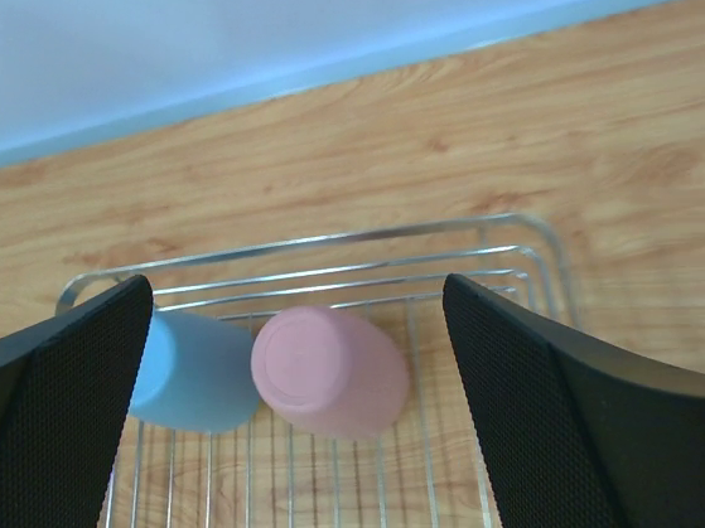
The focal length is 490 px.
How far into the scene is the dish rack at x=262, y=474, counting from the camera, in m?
0.347 m
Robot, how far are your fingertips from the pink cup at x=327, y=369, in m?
0.094 m
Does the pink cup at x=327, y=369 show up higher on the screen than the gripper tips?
no
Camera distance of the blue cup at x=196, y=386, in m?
0.272 m
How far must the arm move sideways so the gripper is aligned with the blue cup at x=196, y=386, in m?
0.057 m to the left
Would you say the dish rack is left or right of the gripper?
left
